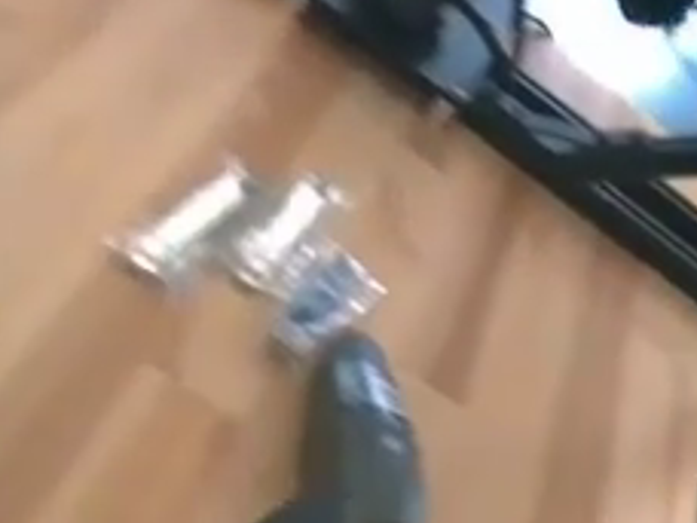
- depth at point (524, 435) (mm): 476
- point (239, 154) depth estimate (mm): 501
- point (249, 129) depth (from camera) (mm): 515
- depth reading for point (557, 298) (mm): 564
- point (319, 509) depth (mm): 95
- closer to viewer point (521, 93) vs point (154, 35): point (154, 35)
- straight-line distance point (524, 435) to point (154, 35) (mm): 274
